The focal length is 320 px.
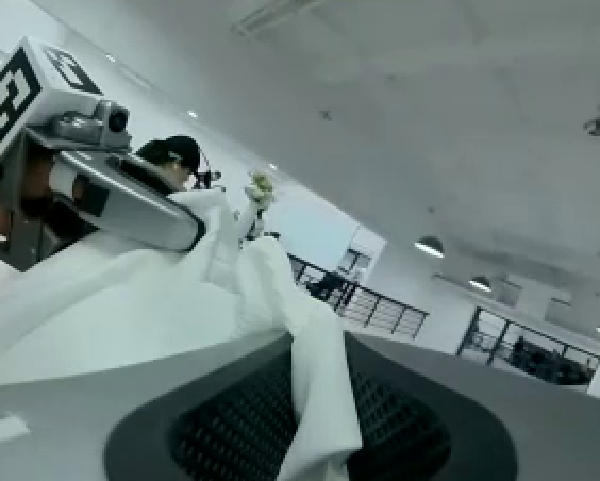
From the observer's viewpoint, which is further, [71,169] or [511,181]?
[511,181]

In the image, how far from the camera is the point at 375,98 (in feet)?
13.43

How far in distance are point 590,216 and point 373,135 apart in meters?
3.56

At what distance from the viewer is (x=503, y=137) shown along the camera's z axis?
3.32m

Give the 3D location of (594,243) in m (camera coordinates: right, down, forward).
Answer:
(4.635, 0.249, 4.018)

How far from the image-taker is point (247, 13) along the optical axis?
3179 mm

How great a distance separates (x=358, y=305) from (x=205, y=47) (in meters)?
5.30

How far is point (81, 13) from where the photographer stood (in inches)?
112.60

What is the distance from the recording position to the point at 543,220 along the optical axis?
440.0cm

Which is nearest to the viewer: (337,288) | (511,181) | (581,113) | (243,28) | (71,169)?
(71,169)

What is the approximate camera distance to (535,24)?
171.9 cm

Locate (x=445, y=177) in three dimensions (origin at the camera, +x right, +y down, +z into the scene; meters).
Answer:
(2.455, -1.007, 5.037)

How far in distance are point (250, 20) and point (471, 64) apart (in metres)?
2.52

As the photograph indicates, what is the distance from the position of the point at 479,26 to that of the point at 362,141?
3.04 metres

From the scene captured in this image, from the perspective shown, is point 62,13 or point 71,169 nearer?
point 71,169

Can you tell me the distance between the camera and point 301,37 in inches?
136.66

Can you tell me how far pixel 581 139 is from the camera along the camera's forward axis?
8.314 ft

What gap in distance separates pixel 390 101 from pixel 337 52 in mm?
1002

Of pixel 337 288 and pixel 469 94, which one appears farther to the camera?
pixel 337 288

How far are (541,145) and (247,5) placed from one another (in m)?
3.83

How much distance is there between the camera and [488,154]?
3.83m

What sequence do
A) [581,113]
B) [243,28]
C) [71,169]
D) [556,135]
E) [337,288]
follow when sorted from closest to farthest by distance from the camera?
1. [71,169]
2. [581,113]
3. [556,135]
4. [243,28]
5. [337,288]

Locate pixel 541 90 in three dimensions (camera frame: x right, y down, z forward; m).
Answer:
(2.248, -1.319, 2.311)
